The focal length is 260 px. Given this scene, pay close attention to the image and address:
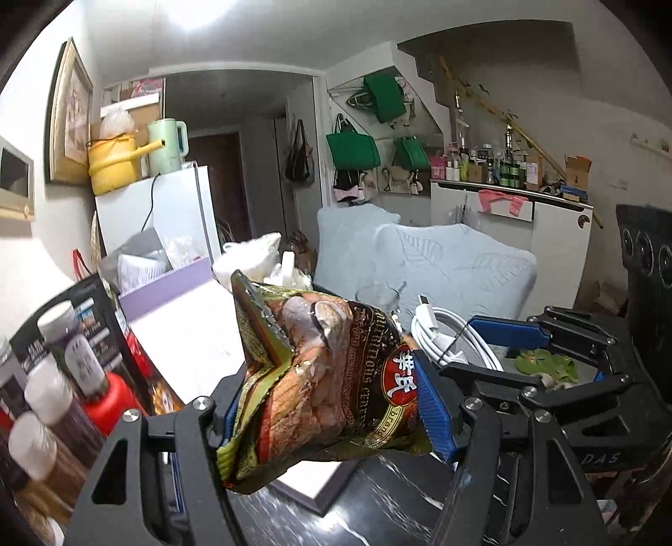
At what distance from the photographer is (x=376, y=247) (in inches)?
27.86

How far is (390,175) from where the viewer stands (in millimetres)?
2390

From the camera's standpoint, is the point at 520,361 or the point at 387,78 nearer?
the point at 520,361

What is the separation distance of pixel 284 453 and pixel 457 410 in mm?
57

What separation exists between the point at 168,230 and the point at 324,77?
5.849ft

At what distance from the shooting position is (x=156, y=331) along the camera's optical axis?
15.08 inches

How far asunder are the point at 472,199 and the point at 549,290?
30.71 inches

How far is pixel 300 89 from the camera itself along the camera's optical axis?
185.7 centimetres

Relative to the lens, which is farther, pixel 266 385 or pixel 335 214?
pixel 335 214

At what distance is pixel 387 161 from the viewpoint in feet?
7.673

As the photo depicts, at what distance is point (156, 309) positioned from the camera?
0.418 m

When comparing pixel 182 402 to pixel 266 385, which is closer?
pixel 266 385

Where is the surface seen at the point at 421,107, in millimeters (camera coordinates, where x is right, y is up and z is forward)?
(950, 1939, 2236)

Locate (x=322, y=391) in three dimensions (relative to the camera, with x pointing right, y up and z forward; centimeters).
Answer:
(-0.4, -3.5, 7.8)

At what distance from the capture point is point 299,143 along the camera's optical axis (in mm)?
2145

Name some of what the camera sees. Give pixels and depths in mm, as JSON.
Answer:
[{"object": "snack bag", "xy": [324, 378], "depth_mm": 79}]

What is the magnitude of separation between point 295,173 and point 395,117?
1.121m

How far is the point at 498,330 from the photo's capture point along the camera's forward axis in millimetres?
142
